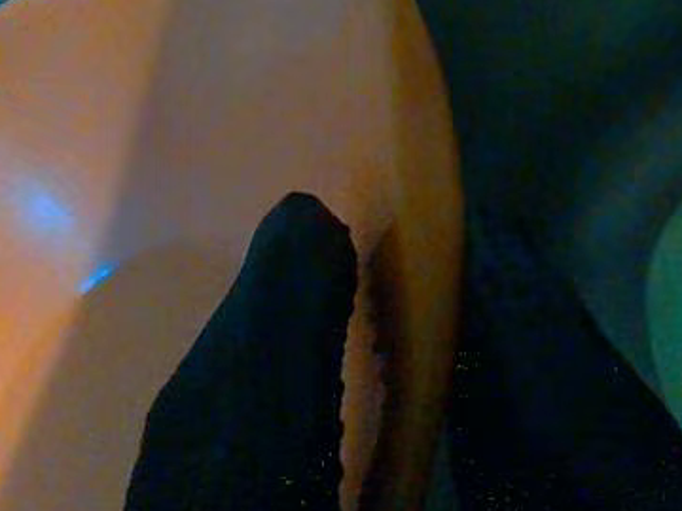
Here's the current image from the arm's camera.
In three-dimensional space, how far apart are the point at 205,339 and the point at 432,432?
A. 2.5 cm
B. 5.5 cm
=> A. 2.5 cm
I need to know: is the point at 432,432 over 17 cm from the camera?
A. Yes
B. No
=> B. No
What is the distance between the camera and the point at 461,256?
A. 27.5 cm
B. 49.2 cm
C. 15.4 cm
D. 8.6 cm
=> D. 8.6 cm
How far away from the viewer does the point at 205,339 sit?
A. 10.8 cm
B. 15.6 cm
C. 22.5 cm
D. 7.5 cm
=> D. 7.5 cm
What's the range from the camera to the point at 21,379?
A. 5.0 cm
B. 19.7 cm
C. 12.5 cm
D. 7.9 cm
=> B. 19.7 cm
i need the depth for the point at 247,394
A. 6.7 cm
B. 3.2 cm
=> A. 6.7 cm
